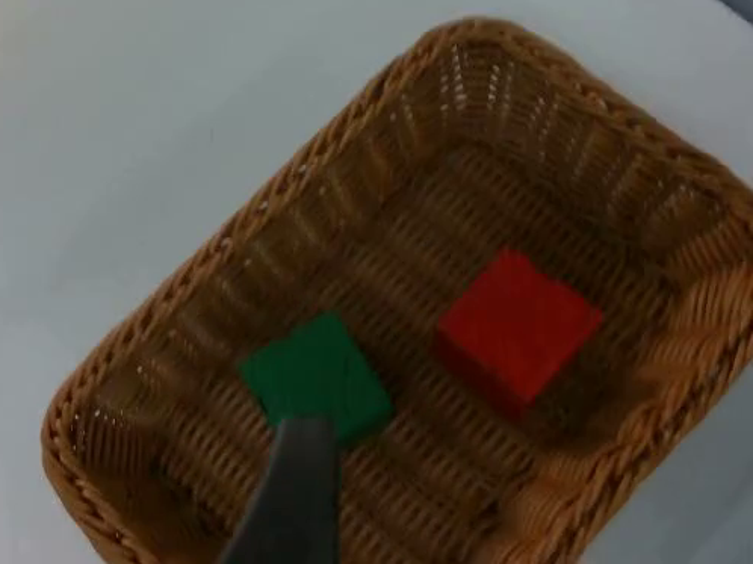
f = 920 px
- Someone faces the lens and wants the red cube at column 516, row 328. Starting from the green cube at column 315, row 374, which way should they reach, their right or left?
Options: right | left
- left
- Which side edge of the frame is the red cube at column 516, row 328 farthest from: left or right?
Options: left | right
- left
